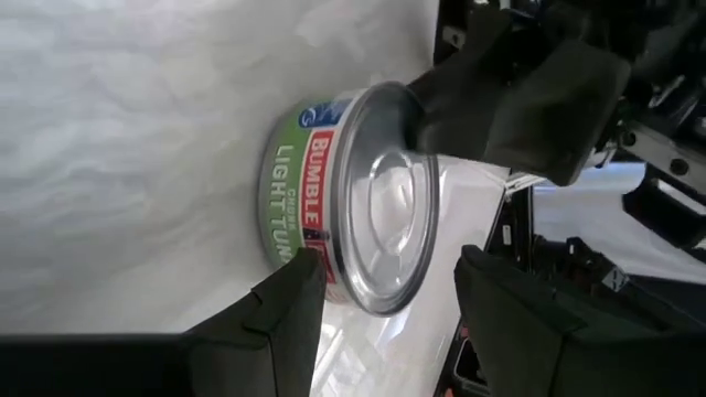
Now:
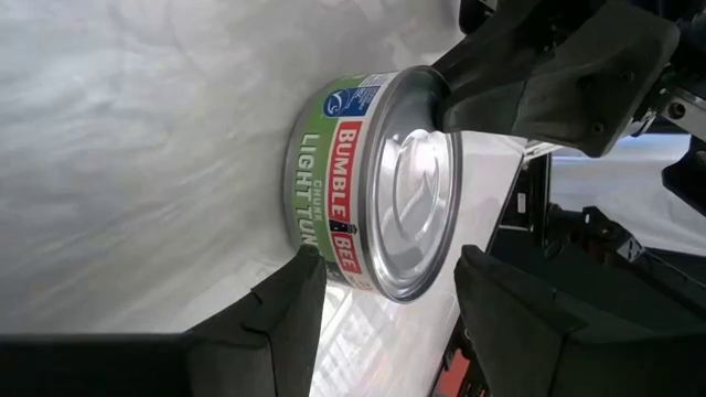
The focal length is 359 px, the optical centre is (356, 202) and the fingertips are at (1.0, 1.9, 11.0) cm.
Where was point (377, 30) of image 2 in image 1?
[355, 57]
